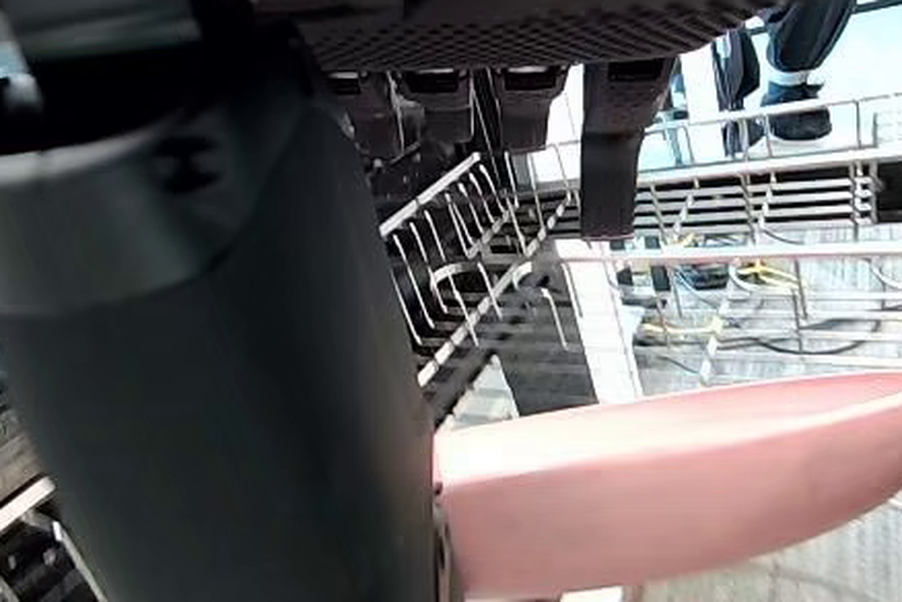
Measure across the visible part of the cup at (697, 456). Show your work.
Real size ≈ 3.2 cm
Endpoints: (688, 393), (715, 568)
Size in the image = √((715 − 688)² + (568 − 393)²) = 177 px
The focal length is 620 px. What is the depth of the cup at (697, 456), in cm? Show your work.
Distance from the camera = focal length × real size / size in the image = 620 × 3.2 / 177 = 11.2 cm
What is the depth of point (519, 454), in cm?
10.6
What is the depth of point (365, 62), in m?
0.08
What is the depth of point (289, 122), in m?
0.06
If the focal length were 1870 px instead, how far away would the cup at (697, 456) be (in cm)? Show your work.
Distance from the camera = focal length × real size / size in the image = 1870 × 3.2 / 177 = 33.8 cm
